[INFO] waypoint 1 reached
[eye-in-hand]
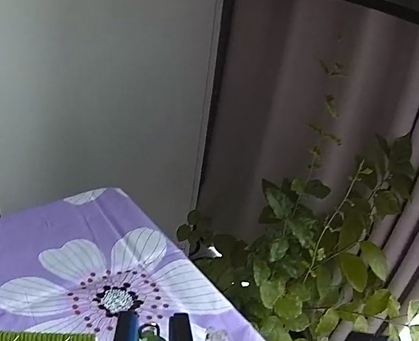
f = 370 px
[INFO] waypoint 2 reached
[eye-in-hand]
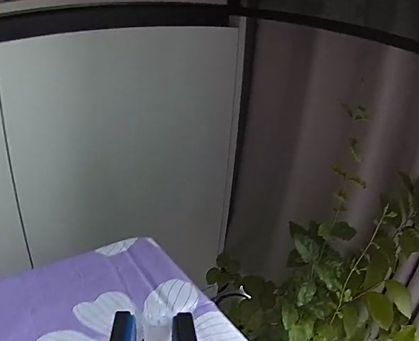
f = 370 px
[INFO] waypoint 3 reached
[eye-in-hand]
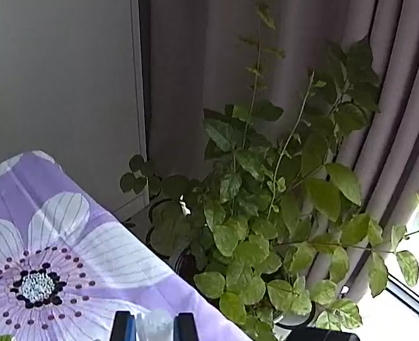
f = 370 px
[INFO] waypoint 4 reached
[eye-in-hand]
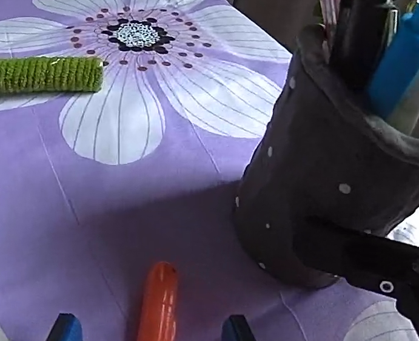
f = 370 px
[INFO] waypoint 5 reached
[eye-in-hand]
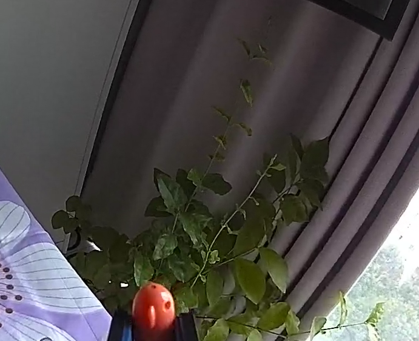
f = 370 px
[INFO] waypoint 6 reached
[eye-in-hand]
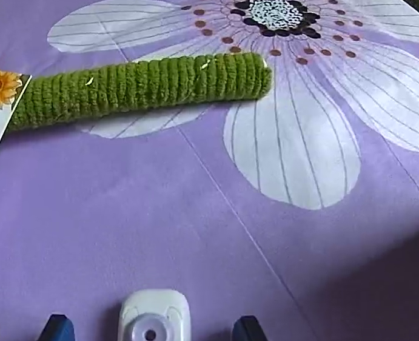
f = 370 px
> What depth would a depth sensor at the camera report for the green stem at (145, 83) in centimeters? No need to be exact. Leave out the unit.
16
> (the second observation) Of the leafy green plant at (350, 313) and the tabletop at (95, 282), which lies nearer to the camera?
tabletop
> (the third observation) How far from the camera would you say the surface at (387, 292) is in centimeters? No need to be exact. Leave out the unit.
103
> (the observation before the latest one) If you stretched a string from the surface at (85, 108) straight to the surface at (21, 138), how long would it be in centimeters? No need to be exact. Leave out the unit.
16
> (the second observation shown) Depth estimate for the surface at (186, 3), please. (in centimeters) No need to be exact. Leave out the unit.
73
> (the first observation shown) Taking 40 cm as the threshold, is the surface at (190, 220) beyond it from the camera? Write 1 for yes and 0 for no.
1
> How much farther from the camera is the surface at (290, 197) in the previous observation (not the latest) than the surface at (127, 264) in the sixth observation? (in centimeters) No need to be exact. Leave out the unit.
49
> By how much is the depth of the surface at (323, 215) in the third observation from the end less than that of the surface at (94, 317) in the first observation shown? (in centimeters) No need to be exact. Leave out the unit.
23
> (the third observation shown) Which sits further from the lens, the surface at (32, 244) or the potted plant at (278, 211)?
potted plant at (278, 211)
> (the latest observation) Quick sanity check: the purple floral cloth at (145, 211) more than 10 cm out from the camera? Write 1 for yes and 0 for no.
1
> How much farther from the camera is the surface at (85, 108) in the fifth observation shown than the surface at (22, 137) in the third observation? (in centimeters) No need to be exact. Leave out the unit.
12
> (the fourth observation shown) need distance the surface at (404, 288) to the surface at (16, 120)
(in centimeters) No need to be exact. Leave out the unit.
21
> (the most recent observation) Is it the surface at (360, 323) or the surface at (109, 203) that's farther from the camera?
surface at (109, 203)
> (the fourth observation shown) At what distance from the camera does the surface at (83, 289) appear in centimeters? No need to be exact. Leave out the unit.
15
